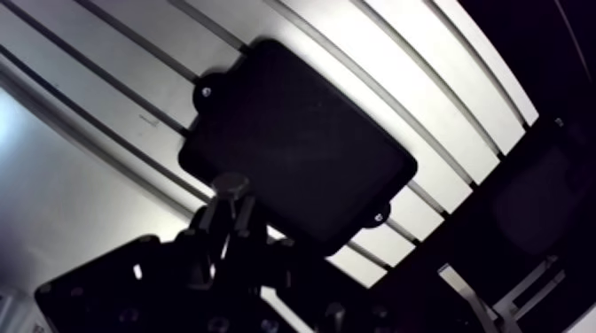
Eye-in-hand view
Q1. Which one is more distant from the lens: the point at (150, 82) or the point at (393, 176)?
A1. the point at (393, 176)

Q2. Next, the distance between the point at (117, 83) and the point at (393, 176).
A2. 29.9 cm

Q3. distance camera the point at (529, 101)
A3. 32.0 cm

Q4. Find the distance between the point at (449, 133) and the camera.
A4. 33.4 cm

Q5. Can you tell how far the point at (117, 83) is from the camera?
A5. 29.6 cm

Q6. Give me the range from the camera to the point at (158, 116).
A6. 31.4 cm

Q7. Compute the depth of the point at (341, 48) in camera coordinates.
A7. 29.2 cm

